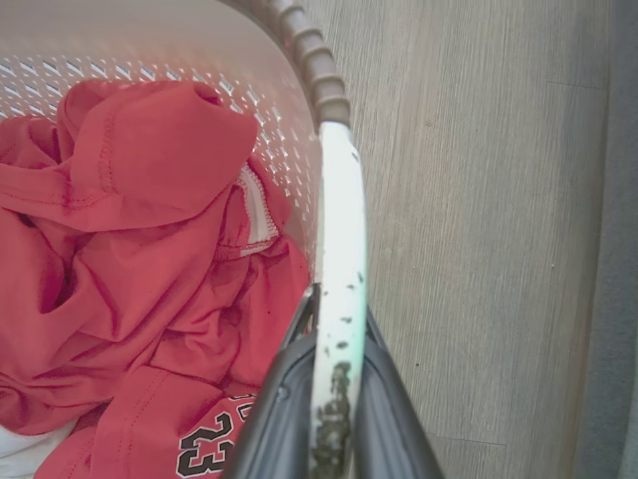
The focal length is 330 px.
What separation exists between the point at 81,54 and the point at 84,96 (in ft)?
0.067

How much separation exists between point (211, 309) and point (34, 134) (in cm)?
14.8

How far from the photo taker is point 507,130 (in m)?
0.263

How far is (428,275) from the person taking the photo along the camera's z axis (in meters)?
0.263

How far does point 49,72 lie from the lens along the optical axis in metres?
0.179

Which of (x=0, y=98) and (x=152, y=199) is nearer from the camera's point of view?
(x=152, y=199)

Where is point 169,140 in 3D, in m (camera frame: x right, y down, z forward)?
(-0.069, -0.046, 0.152)

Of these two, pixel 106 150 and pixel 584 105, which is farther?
pixel 584 105

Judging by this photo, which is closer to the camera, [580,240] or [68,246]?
[68,246]

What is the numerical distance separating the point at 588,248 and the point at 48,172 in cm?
36.7

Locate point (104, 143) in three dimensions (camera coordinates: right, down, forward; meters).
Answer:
(-0.098, -0.044, 0.150)

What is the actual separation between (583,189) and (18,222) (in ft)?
1.274

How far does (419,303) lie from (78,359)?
233mm

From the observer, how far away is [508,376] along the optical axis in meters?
0.251

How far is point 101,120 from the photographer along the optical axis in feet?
0.489

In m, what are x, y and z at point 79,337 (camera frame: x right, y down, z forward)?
(-0.136, 0.056, 0.187)

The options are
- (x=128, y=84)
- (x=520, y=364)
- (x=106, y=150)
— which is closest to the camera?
(x=106, y=150)

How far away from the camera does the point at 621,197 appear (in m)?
0.182

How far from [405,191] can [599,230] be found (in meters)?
0.157

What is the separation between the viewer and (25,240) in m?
0.181

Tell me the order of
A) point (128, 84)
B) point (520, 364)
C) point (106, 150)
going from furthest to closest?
1. point (520, 364)
2. point (128, 84)
3. point (106, 150)

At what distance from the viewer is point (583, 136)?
256 millimetres

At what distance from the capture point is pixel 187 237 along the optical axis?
181 mm
